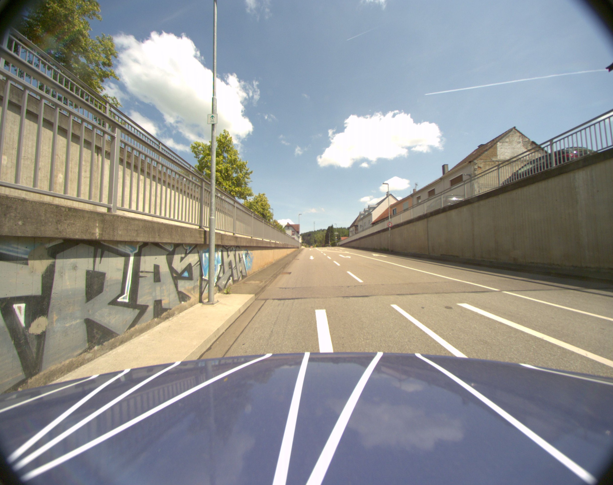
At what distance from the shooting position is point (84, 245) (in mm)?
2430

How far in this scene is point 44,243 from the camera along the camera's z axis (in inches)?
81.7

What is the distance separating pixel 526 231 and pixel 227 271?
1307 centimetres

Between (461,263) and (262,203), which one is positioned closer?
(461,263)

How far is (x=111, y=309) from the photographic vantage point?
9.34 ft

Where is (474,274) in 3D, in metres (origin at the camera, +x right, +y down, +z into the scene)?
(7.29, 1.31, 9.42)

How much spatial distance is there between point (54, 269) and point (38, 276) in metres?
0.17

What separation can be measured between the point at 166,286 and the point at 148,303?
500 millimetres

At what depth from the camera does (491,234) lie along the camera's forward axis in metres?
11.8

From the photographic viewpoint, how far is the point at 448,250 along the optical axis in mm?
15443

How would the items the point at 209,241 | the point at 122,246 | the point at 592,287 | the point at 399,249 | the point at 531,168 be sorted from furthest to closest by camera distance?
the point at 399,249 → the point at 531,168 → the point at 592,287 → the point at 209,241 → the point at 122,246

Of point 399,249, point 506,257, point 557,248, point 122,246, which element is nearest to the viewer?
point 122,246

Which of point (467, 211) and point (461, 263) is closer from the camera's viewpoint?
point (461, 263)

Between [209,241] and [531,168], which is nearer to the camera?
[209,241]

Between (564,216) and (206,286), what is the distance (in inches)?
510

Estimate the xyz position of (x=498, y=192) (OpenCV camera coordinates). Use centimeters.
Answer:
(991, -269, 1118)

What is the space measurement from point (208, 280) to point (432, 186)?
1320 inches

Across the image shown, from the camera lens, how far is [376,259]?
17785mm

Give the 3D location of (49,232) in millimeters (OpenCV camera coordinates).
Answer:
(-2543, -118, 2117)

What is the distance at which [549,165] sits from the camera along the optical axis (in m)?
9.01

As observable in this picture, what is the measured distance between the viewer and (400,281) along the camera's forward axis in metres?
8.66

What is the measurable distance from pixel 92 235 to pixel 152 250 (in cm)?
99

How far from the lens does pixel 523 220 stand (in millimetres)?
10006
